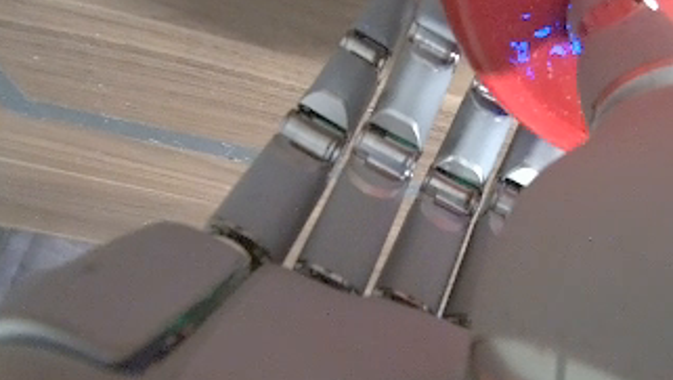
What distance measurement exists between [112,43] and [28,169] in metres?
0.196

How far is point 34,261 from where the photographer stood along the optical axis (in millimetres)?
530

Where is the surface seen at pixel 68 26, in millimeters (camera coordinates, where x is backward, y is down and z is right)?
(-220, -63, -109)

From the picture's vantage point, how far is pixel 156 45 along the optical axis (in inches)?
8.54

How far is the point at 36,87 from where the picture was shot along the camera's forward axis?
0.887 ft

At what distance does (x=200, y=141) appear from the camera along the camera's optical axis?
285 millimetres

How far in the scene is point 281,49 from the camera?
0.199 meters

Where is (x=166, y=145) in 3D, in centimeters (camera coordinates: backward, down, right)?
(-29.8, -2.4, -9.6)

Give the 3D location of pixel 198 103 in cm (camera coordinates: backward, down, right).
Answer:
(-24.9, -3.9, -6.6)

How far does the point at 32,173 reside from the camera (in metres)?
0.380

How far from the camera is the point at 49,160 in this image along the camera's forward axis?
0.352 m

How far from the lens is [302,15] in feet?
0.589

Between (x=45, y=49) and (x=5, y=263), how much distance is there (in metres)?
0.383

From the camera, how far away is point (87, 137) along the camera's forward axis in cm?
31.1
